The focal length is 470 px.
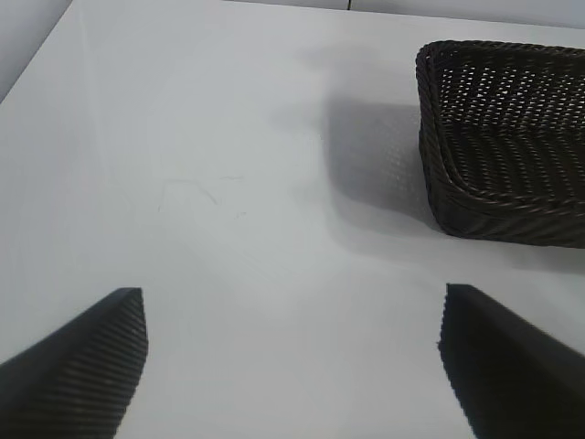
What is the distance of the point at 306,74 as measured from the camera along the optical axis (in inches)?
22.49

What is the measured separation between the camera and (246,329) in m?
0.363

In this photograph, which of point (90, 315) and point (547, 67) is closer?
point (90, 315)

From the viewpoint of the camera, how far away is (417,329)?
0.375 m

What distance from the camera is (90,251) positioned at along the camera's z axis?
1.295 feet

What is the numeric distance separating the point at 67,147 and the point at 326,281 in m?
0.287

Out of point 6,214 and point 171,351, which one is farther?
point 6,214

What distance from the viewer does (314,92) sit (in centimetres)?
55.0

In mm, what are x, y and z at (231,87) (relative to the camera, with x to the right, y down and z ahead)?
(-76, -139, 546)

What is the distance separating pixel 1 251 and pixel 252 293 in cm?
20.8

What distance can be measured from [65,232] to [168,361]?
5.93 inches

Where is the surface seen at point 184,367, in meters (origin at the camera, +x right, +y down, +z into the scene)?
(-0.082, 0.115, 0.342)

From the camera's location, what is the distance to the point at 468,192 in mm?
354

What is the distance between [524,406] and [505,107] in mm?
466

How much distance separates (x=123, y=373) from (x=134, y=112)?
44.4 centimetres

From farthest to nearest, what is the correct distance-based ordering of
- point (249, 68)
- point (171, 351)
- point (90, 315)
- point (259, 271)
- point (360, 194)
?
point (249, 68) → point (360, 194) → point (259, 271) → point (171, 351) → point (90, 315)

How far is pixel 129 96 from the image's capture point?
0.521 m

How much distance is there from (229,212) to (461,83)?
264mm

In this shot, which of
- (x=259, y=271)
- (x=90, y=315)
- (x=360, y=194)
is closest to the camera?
(x=90, y=315)

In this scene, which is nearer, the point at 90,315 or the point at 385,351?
the point at 90,315

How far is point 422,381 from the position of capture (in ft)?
1.146

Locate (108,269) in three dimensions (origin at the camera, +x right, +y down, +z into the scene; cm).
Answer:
(-15.4, 5.0, 38.5)

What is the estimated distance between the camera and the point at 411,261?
41.5 cm
